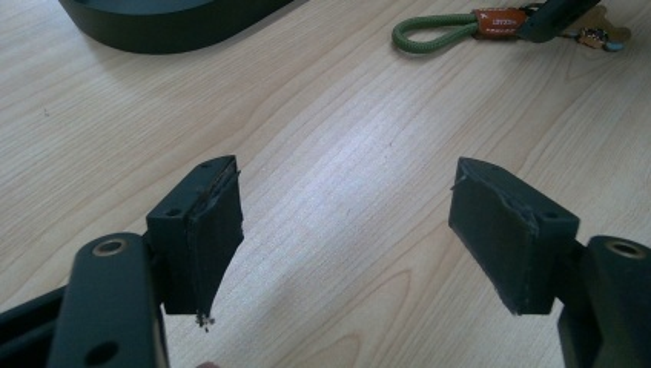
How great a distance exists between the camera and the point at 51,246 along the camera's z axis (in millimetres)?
160

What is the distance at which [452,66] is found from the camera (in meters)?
0.226

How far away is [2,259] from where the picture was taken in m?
0.156

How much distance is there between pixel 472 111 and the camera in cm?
20.9

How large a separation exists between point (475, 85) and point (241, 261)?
18.3 centimetres

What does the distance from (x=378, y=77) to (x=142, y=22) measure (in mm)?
148

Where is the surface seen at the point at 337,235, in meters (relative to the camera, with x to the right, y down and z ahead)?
(0.006, 0.026, 0.170)

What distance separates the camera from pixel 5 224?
0.163m

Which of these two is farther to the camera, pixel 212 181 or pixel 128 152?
pixel 128 152

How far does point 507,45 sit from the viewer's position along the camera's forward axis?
238mm

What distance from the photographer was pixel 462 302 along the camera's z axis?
15.9cm

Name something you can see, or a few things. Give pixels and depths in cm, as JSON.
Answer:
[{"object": "keychain", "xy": [461, 25], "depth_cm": 24.0}]

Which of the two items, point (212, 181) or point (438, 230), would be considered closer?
point (212, 181)

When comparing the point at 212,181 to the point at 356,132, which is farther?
the point at 356,132

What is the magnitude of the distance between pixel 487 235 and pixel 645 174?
181mm

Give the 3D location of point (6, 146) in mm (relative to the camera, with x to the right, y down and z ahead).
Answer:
(-175, -21, 182)

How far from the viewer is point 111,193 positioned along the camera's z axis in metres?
0.173

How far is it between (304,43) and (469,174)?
17.0cm
